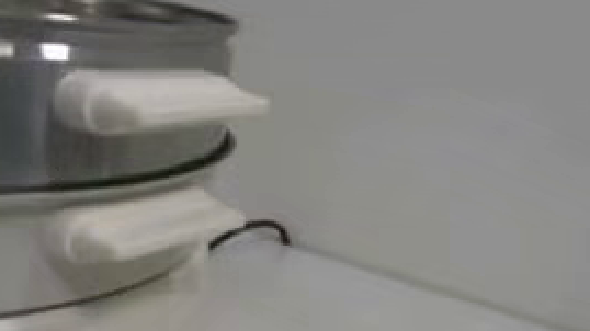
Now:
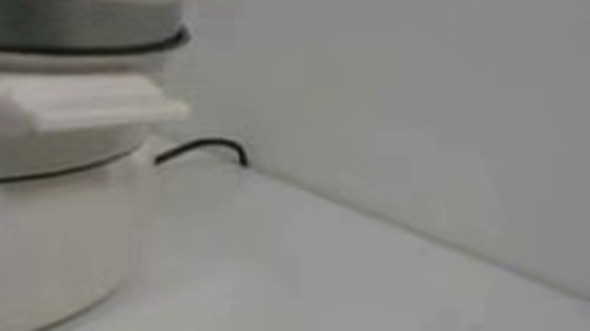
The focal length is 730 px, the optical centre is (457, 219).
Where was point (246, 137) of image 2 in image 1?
[287, 217]
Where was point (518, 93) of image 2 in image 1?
[546, 156]
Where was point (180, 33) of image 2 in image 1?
[227, 140]
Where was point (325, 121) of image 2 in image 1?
[361, 195]
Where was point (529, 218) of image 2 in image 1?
[567, 275]
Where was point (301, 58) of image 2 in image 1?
[334, 136]
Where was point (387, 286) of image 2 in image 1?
out of view
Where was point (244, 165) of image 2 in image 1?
[287, 243]
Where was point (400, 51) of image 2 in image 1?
[428, 124]
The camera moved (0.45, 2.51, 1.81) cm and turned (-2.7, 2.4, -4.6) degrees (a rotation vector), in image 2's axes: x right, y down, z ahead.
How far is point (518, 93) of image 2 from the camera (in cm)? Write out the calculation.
Match in image 1: (546, 156)
Lens distortion: small
Corrected for the turn = (546, 156) rotated by (2.7, -2.4, 4.6) degrees = (522, 128)
Parallax in y = 128 - 93 = 35 px
Pixels from centre = 128 - 219 = -91 px
Depth = (focal length * move down - pixels from centre * move ahead) / parallax = (730 * 2.51 - (-91) * 1.81) / 35 = (1832.3 - (-164.71)) / 35 = 1997.01 / 35 = 57.1 cm
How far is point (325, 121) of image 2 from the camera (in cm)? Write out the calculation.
Match in image 1: (361, 195)
Lens distortion: small
Corrected for the turn = (361, 195) rotated by (2.7, -2.4, 4.6) degrees = (333, 151)
Parallax in y = 151 - 121 = 30 px
Pixels from centre = 151 - 219 = -68 px
Depth = (focal length * move down - pixels from centre * move ahead) / parallax = (730 * 2.51 - (-68) * 1.81) / 30 = (1832.3 - (-123.08)) / 30 = 1955.38 / 30 = 65.2 cm
